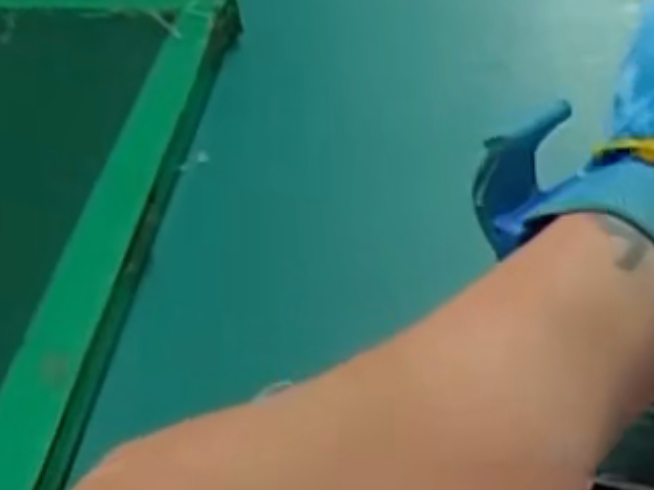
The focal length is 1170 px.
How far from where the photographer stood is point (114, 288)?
335 millimetres

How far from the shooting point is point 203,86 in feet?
1.384

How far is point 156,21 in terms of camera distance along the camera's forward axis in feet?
1.462

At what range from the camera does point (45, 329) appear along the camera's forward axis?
1.051 ft

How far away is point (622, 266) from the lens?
200mm

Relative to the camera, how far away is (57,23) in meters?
0.449

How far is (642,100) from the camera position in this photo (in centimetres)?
24.0

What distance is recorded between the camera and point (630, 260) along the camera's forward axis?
20.1cm

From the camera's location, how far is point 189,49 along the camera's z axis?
427 mm
